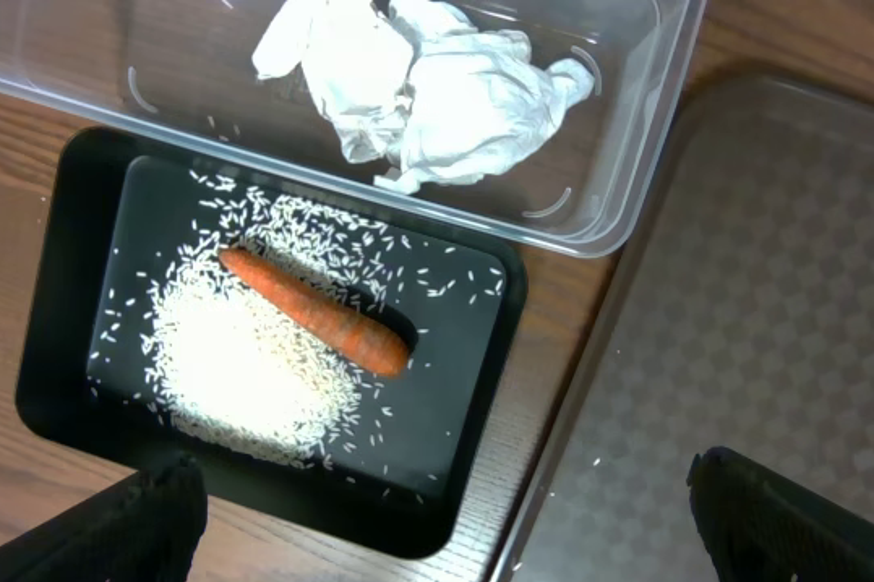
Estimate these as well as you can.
gap fingertips the black tray @ (127, 192) - 326 millimetres
the carrot @ (351, 333) L/R - Left
estimated depth of the carrot @ (351, 333) - 300 millimetres
